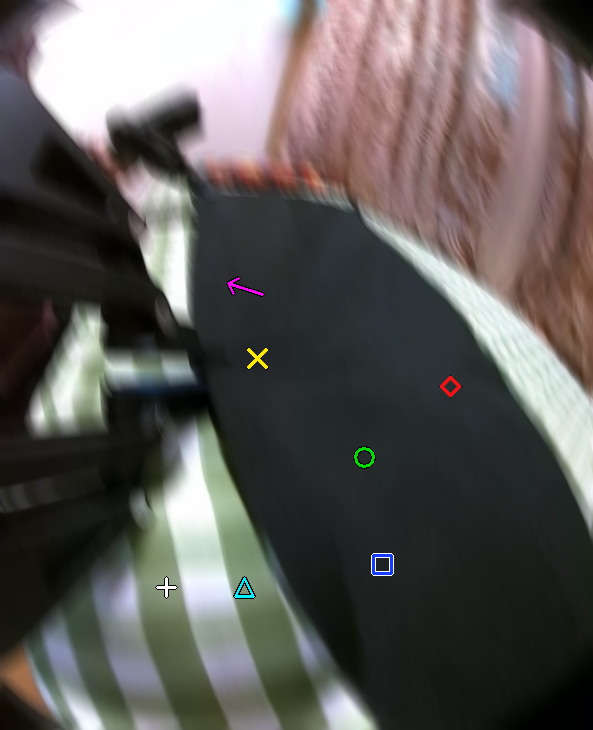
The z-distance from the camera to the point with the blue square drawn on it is 7.0 centimeters.
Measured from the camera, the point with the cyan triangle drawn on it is 6.8 centimeters away.
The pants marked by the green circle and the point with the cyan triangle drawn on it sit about 6.5 centimeters from each other.
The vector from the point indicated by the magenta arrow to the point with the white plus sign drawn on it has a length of 17.1 centimeters.
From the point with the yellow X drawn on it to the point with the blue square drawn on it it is 10.3 centimeters.
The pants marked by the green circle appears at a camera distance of 10.0 centimeters.
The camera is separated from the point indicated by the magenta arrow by 17.8 centimeters.
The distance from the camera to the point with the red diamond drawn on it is 13.3 centimeters.
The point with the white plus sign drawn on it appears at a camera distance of 6.1 centimeters.
